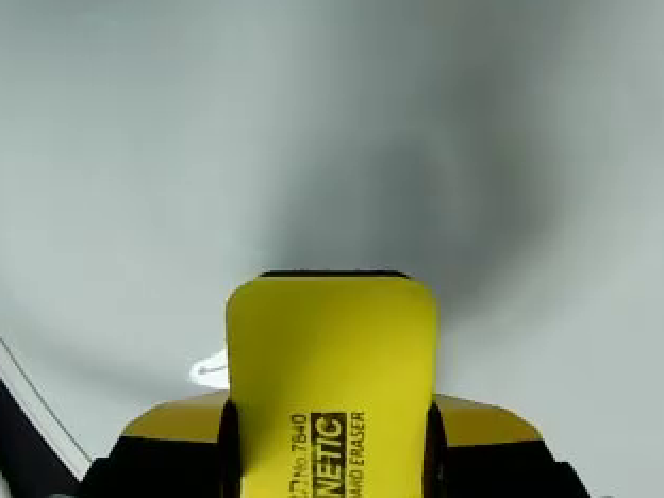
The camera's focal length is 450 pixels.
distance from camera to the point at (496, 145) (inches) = 6.2
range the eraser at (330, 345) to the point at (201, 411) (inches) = 1.3
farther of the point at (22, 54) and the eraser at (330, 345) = point at (22, 54)
